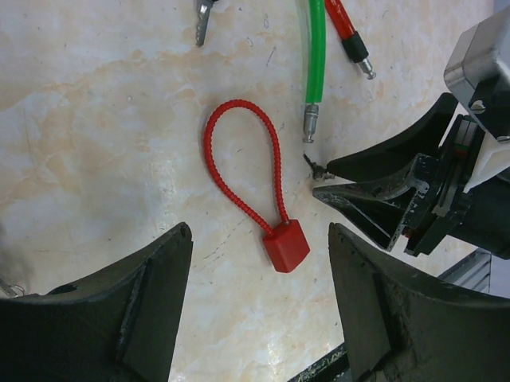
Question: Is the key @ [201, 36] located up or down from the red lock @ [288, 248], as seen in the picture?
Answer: Up

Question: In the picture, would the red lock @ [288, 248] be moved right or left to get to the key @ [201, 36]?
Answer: Left

